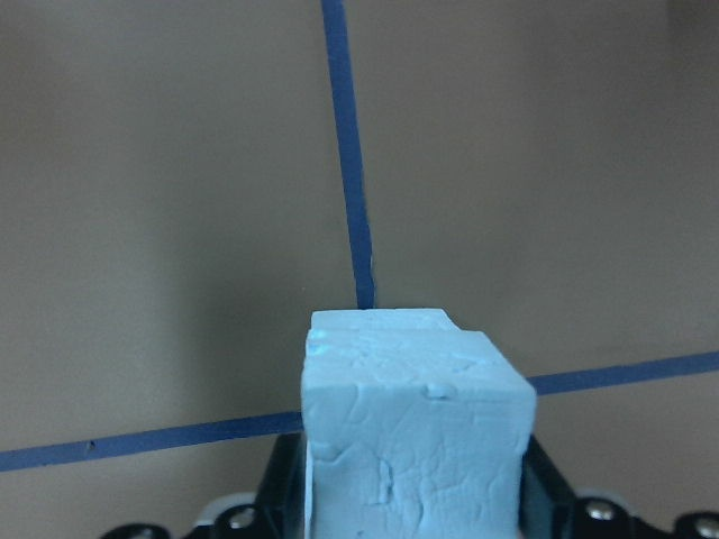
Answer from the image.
Distance of point <679, 90> from the lens? (Unit: centimeters) Round it.
Answer: 24 centimeters
Find a pale blue block and give the pixel.
Answer: <416, 450>
Any idea how far the brown table located at <169, 168> is from point <48, 140>? (Unit: centimeters) Round it.
Answer: 5 centimeters
Give me the depth of point <287, 238>. (Unit: centimeters) Round it.
Answer: 24 centimeters
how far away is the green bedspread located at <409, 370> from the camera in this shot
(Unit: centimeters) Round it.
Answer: I can't spot any green bedspread.
